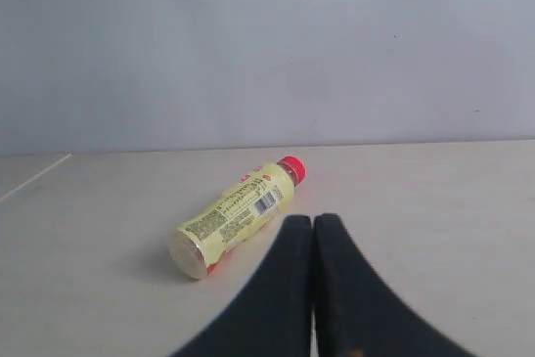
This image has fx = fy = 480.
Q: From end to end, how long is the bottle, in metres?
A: 0.202 m
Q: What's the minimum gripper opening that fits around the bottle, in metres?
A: 0.061 m
